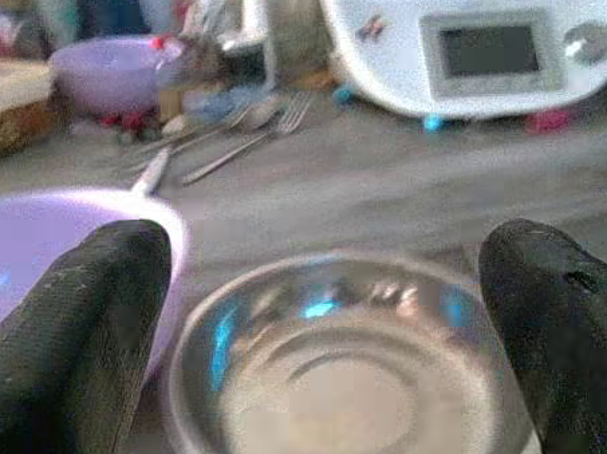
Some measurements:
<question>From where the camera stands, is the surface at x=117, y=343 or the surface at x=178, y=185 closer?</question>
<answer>When the surface at x=117, y=343 and the surface at x=178, y=185 are compared by distance to the camera, the closer is the surface at x=117, y=343.</answer>
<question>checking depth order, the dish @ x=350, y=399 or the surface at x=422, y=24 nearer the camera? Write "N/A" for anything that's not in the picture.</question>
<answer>Measured from the camera, the closer of the dish @ x=350, y=399 and the surface at x=422, y=24 is the dish @ x=350, y=399.</answer>
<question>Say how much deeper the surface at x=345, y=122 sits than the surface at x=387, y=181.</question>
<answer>Behind the surface at x=387, y=181, at a greater camera distance, sits the surface at x=345, y=122, by 0.123 m.</answer>
